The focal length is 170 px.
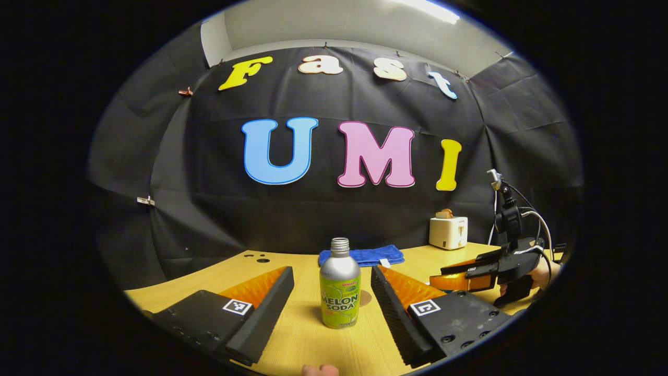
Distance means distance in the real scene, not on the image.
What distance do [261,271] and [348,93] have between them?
91.1 cm

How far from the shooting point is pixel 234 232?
2.019ft

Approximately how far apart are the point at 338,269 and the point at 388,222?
0.539m

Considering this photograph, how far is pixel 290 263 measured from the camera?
1.788 ft

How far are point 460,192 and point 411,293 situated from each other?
89.2 centimetres

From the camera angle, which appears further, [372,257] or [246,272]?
[372,257]

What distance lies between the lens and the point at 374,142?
666 millimetres

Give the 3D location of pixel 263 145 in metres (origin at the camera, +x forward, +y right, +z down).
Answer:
(0.616, -0.284, -0.208)

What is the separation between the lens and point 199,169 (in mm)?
593

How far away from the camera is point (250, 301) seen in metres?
0.074

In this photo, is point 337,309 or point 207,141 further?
point 207,141

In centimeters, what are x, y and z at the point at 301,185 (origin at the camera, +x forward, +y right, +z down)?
(63.9, -12.3, -2.4)

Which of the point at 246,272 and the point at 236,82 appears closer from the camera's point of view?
the point at 246,272

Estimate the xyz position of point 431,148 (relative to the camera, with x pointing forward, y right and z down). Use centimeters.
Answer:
(70.2, 48.5, -23.9)

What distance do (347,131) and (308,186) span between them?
12.14 inches

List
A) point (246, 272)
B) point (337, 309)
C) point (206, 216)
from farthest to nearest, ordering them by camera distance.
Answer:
1. point (206, 216)
2. point (246, 272)
3. point (337, 309)

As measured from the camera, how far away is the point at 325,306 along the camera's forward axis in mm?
191

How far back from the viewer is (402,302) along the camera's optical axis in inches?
2.87

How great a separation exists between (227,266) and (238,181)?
381 mm

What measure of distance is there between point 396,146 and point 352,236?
48.4 centimetres

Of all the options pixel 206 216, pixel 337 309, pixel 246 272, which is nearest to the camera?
pixel 337 309

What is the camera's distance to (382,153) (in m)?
0.667

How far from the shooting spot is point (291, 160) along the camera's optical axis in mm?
623
